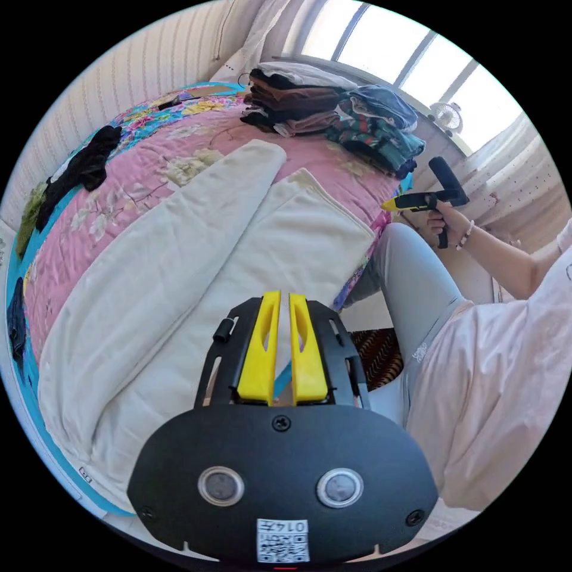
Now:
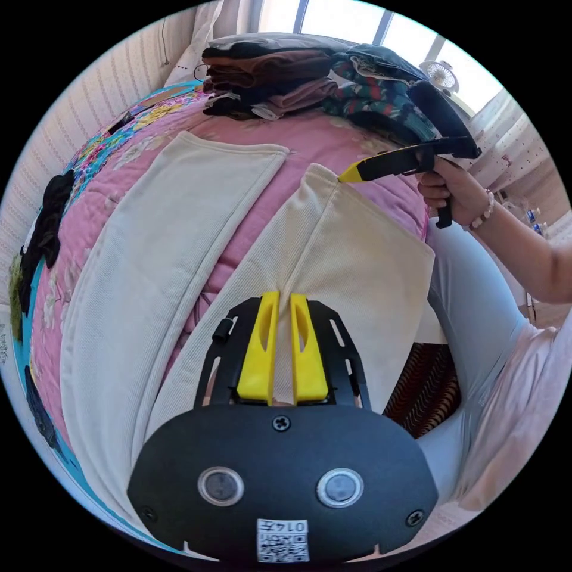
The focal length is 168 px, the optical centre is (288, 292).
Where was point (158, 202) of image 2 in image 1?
[200, 169]
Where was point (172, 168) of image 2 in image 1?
[212, 152]
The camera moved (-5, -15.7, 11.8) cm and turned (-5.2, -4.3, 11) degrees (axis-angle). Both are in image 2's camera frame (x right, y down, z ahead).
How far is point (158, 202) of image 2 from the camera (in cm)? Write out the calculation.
Same point in image 1: (200, 169)
Lens distortion: too large to triangulate
Depth by eye ≈ 20.8 cm
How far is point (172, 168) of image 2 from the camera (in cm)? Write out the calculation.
Same point in image 1: (212, 152)
Lens distortion: too large to triangulate
Depth by eye ≈ 22.3 cm
